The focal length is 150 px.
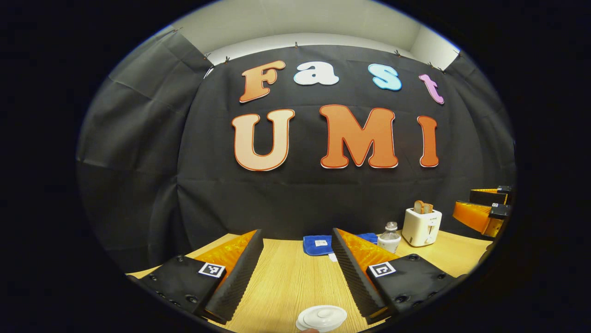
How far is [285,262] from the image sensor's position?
445 millimetres

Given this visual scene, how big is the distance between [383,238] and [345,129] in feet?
1.65

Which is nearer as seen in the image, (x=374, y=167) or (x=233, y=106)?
(x=374, y=167)

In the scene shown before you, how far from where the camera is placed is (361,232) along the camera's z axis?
1.933ft

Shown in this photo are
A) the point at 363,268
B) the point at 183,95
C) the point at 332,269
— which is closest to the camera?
the point at 363,268

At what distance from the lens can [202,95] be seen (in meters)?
0.64

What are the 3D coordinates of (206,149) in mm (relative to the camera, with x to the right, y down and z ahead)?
(-450, -119, 642)

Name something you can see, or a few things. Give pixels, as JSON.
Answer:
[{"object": "white teacup lid", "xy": [322, 318]}]

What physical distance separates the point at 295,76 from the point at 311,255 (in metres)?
0.96

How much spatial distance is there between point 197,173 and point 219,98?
0.48m

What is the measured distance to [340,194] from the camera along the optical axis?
60.4 cm

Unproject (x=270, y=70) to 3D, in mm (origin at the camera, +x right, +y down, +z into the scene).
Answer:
(-139, -631, 648)

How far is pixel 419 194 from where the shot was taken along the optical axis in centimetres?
50.3

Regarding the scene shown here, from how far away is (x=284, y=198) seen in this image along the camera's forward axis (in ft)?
2.10

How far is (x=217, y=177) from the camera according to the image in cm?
64.4

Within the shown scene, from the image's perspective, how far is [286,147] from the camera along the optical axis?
638 millimetres

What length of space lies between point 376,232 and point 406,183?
0.973 feet

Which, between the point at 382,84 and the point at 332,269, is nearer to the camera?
the point at 332,269
